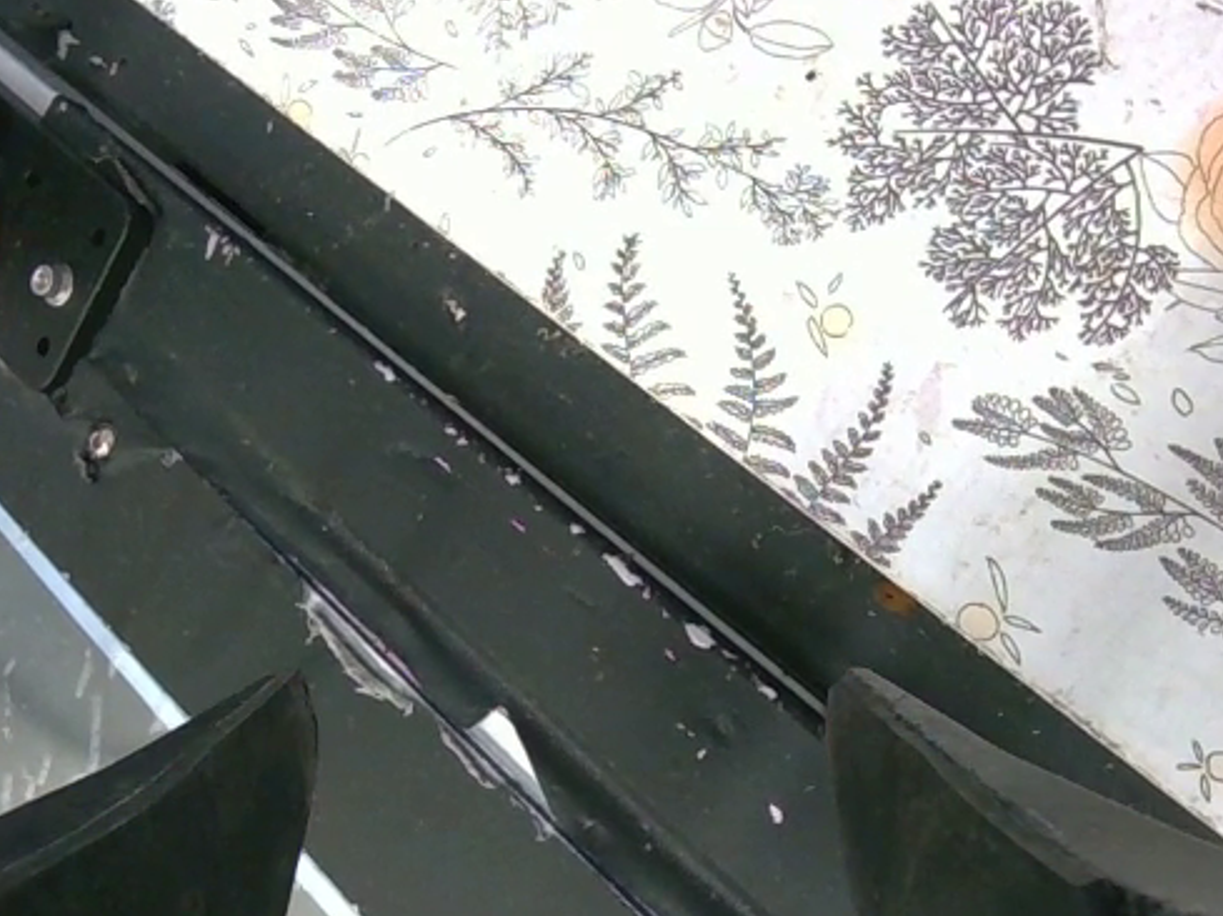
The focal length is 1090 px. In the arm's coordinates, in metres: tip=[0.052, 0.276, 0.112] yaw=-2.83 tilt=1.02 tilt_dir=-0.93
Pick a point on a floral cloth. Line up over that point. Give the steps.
Floral cloth: at (1096, 249)
Going straight down, the gripper lands at: (796, 668)
Error right in the picture: about 0.065 m
Error up in the picture: about 0.086 m
Picture right, in the arm's axes = (cos(yaw), sin(yaw)) = (cos(-2.83), sin(-2.83)) = (-0.952, -0.307)
Picture up, in the arm's axes = (-sin(yaw), cos(yaw)) = (0.307, -0.952)
Move = error right * picture right + error up * picture up = 0.065 * (-0.952, -0.307) + 0.086 * (0.307, -0.952) = (-0.035, -0.102) m
Goal = tip + move = (0.052, 0.276) + (-0.035, -0.102) = (0.017, 0.174) m
Distance to move = sqrt((-0.035)^2 + (-0.102)^2) = 0.108 m
Lined up before moving (within 0.02 m)? 0.108 >= 0.02, so no
